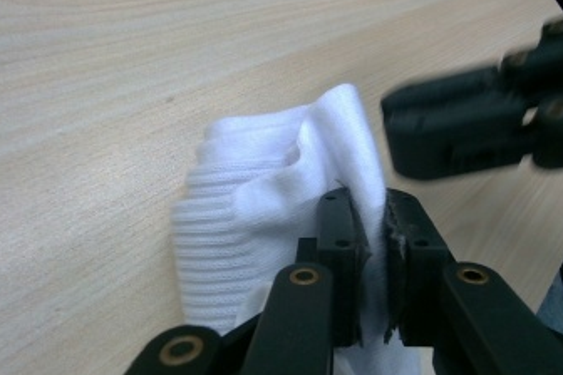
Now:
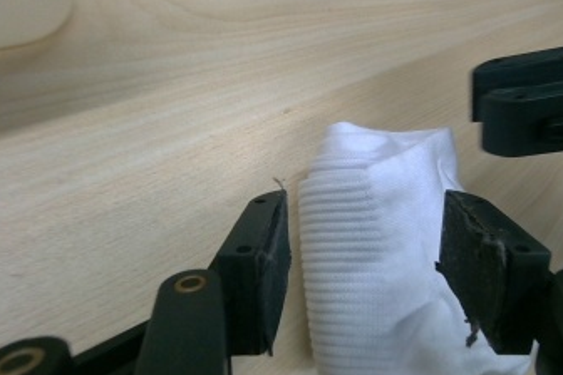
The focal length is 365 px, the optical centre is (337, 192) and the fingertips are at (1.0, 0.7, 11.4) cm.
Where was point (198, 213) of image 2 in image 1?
[36, 231]
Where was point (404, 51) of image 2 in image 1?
[329, 24]
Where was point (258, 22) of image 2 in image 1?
out of view
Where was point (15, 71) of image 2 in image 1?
out of view
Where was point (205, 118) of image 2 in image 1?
[52, 111]
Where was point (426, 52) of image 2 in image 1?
[356, 26]
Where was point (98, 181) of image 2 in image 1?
out of view
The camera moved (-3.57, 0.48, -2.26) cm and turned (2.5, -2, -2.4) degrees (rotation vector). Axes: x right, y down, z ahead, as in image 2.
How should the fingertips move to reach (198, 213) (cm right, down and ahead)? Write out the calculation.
Match in image 1: (36, 231)
Lens distortion: small
Without the rotation = (36, 231) rotated by (-2.5, 2, 2.4) degrees = (54, 234)
Shift in x = 54 - 198 = -144 px
Pixels from centre = 54 - 337 = -283 px
Depth = (focal length · move right - pixels from centre · move ahead) / shift = (365 · (-3.57) - (-283) · (-2.26)) / (-144) = (-1303.05 - 639.58) / (-144) = -1942.63 / (-144) = 13.5 cm
Right of the camera = (x - centre x) · depth / focal length = (198 - 337) · 13.5 / 365 = -5.1 cm
Down from the camera = (y - centre y) · depth / focal length = (213 - 192) · 13.5 / 365 = 0.8 cm
Offset = (right, down, depth) - fingertips = (-5.1, 0.8, 13.5) - (1.0, 0.7, 11.4) = (-6.1, 0.1, 2.1) cm
Is that point where the fingertips would close? no
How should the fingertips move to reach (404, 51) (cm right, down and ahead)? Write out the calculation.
Match in image 1: (329, 24)
Lens distortion: small
Without the rotation = (329, 24) rotated by (-2.5, 2, 2.4) degrees = (348, 43)
Shift in x = 348 - 404 = -56 px
Pixels from centre = 348 - 337 = 11 px
Depth = (focal length · move right - pixels from centre · move ahead) / shift = (365 · (-3.57) - 11 · (-2.26)) / (-56) = (-1303.05 - (-24.86)) / (-56) = -1278.19 / (-56) = 22.8 cm
Right of the camera ≈ 4.3 cm
Down from the camera ≈ -9.0 cm
Offset = (right, down, depth) - fingertips = (4.3, -9.0, 22.8) - (1.0, 0.7, 11.4) = (3.3, -9.7, 11.4) cm
Is that point where the fingertips would close? no
